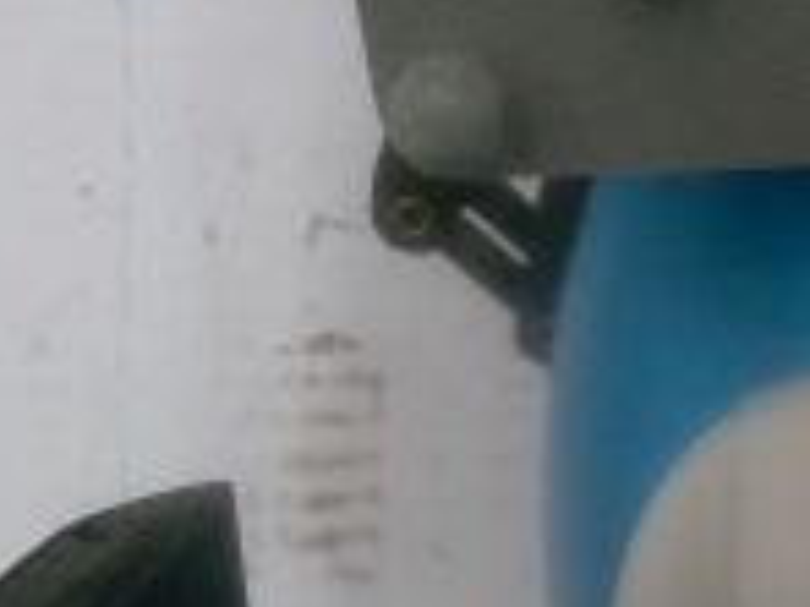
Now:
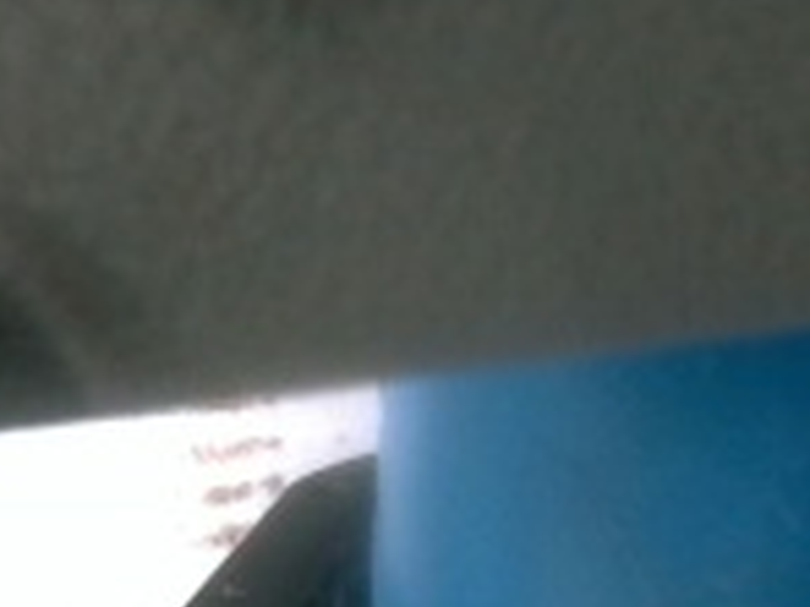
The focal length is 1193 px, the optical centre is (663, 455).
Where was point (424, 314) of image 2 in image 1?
moved
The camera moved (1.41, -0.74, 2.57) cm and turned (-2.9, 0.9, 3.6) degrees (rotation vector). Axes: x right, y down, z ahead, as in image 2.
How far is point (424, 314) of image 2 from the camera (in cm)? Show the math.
In image 1: it moved, so can't triangulate
Depth ≈ 4.6 cm
